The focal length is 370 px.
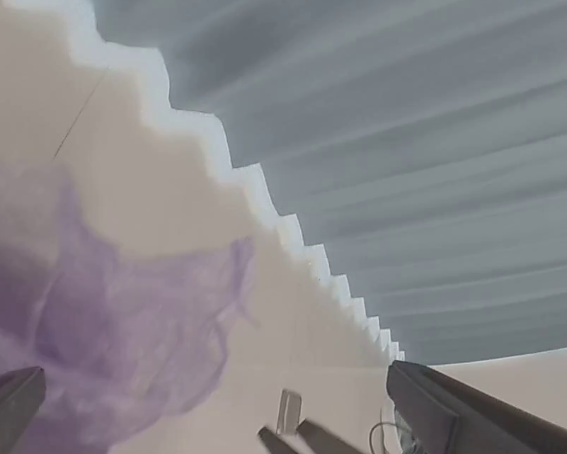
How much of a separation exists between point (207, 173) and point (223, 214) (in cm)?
10.4

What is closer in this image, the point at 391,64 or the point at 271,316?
the point at 391,64

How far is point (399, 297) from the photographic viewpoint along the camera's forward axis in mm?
1451

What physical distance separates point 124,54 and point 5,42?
266 millimetres

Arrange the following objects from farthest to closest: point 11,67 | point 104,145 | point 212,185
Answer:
1. point 212,185
2. point 104,145
3. point 11,67

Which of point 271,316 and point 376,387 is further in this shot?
point 376,387

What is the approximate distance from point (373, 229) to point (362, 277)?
335 mm

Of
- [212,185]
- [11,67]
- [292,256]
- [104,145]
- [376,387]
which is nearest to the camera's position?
[11,67]

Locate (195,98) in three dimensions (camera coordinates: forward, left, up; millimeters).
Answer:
(689, 171, 255)

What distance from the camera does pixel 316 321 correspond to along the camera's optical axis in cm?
120.5

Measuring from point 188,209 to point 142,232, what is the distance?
0.146 metres

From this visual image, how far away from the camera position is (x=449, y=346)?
189.3cm

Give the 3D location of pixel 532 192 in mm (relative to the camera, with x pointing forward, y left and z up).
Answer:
(849, -623, 73)

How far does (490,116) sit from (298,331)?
0.750m

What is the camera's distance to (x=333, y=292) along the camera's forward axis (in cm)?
138.3

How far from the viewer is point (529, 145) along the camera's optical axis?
719mm

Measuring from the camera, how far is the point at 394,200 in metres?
0.959

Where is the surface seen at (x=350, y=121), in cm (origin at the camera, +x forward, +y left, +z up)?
(72.9, -13.8, 20.9)

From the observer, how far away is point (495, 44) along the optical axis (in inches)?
22.74

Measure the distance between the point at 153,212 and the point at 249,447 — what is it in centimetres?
58.3

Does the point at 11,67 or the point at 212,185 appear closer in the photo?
the point at 11,67

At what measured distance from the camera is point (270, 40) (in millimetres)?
592

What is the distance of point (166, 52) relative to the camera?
2.267 ft
